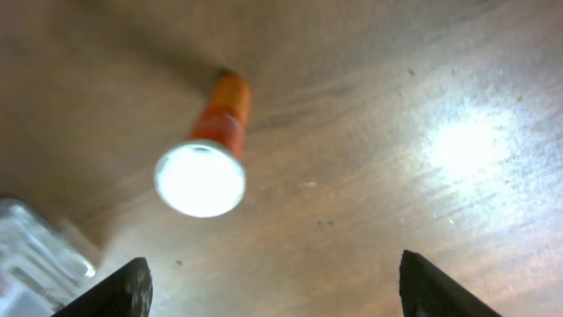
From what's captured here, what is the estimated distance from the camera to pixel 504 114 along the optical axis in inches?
11.00

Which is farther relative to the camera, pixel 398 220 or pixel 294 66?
pixel 398 220

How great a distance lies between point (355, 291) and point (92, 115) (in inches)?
11.86

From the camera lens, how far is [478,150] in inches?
11.51

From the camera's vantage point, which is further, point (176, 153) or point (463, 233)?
point (463, 233)

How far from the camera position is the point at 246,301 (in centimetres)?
36.0

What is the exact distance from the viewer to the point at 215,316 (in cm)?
36.9

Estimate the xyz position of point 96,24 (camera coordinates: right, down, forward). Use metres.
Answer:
(-0.133, -0.096, 0.233)

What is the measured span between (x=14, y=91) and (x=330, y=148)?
256mm

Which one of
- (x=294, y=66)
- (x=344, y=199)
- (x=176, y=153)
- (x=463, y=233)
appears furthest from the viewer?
(x=463, y=233)

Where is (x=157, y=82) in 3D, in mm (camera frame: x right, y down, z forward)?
(-95, -59, 254)

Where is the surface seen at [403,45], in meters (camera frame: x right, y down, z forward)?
(0.089, -0.083, 0.252)

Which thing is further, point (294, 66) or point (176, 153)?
point (294, 66)

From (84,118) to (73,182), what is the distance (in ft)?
0.209

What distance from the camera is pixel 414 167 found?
0.297 m

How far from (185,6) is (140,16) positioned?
3.3 cm

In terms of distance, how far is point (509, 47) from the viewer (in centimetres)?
25.6

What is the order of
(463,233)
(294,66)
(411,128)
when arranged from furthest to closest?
(463,233) → (411,128) → (294,66)

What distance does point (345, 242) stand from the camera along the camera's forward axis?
330 millimetres

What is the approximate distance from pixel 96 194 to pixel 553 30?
384 millimetres

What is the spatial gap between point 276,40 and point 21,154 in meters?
0.235

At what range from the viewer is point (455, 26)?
248 millimetres

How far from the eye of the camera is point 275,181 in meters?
0.297
